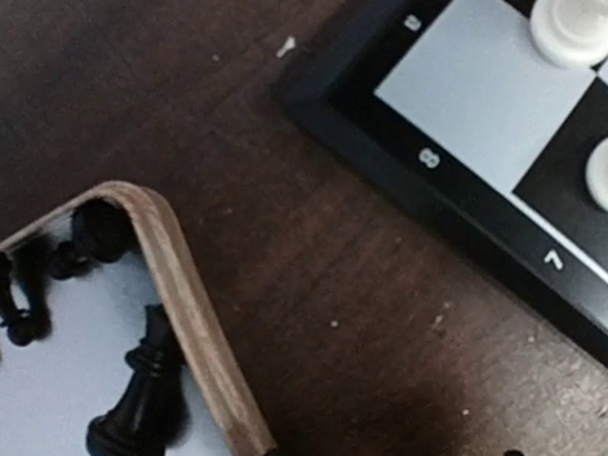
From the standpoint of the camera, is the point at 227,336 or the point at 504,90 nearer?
the point at 504,90

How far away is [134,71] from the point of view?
4.96 inches

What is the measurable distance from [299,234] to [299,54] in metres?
0.042

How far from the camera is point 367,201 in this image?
115 millimetres

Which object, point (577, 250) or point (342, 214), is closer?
point (577, 250)

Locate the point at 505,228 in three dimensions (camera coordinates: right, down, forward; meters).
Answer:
(0.038, 0.000, 0.093)

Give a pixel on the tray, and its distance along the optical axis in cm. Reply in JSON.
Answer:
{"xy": [191, 302], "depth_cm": 11.2}

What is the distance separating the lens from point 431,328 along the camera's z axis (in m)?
0.112

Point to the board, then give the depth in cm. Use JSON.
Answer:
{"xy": [451, 85], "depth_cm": 9.5}

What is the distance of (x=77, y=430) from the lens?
0.417 ft

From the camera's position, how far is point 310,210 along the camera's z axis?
11.7 cm

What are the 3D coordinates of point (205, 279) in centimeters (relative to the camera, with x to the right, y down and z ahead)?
(-2.3, 1.2, 12.1)

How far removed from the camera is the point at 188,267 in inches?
4.59

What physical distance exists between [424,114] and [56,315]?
0.344 ft

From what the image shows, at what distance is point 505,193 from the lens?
3.67 inches

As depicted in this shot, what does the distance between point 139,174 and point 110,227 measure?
0.017 m

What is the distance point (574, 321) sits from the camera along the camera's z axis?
0.092 meters

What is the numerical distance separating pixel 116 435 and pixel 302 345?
0.158 feet

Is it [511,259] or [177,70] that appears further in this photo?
[177,70]
